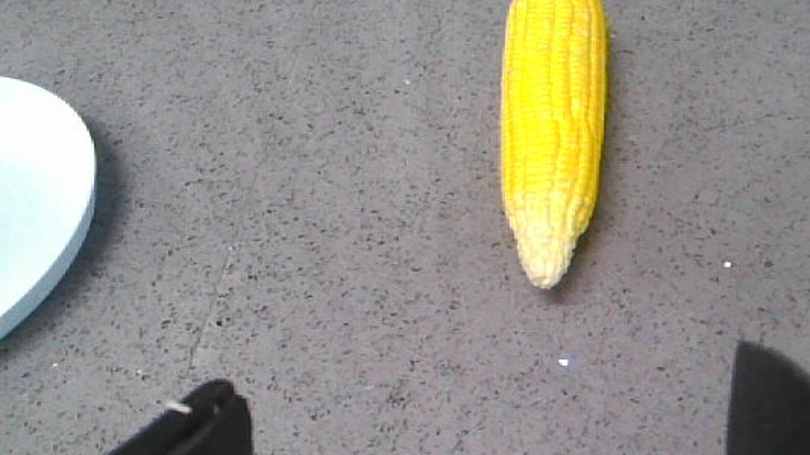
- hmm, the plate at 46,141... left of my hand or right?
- Left.
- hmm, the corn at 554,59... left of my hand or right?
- Right.
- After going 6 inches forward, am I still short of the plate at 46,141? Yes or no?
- Yes.
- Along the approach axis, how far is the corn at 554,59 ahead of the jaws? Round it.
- 25 centimeters.
